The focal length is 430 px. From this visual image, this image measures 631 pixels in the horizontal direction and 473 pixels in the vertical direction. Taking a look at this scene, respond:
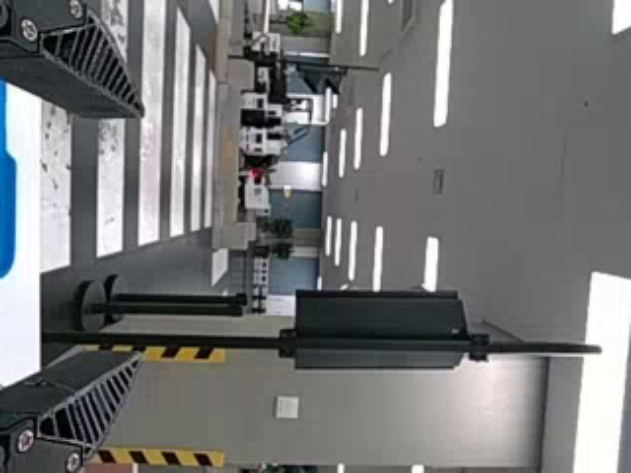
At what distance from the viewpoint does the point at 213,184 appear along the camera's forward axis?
6783 mm

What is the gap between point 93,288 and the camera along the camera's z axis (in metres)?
2.388

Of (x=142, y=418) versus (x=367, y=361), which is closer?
(x=367, y=361)

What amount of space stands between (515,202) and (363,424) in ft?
5.992

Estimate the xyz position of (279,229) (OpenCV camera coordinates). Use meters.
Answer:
(-1.054, -0.199, 12.203)

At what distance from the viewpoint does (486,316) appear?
336.8cm

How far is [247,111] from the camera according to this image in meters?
9.172

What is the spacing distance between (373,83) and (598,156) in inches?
231.98

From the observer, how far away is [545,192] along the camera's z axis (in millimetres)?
2698

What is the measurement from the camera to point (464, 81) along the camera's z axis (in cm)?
399.9

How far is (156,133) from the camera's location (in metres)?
3.529

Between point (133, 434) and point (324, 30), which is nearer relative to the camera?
point (133, 434)

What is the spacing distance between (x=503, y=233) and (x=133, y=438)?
280.8 centimetres

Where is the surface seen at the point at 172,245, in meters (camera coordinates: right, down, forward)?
(-1.440, 0.089, 4.234)

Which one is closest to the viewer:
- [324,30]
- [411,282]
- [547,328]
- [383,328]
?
[383,328]

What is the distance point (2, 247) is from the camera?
0.398 metres

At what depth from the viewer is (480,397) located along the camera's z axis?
2562 mm

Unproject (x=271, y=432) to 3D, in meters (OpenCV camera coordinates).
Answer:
(-0.260, 1.146, 2.475)

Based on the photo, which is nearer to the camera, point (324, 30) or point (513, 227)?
point (513, 227)

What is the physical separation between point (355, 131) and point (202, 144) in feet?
13.892

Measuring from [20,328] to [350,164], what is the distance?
906.8 centimetres

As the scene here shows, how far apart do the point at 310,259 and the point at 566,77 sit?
32.820 feet

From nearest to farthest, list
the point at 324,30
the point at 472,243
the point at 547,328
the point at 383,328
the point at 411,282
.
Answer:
the point at 383,328, the point at 547,328, the point at 472,243, the point at 411,282, the point at 324,30
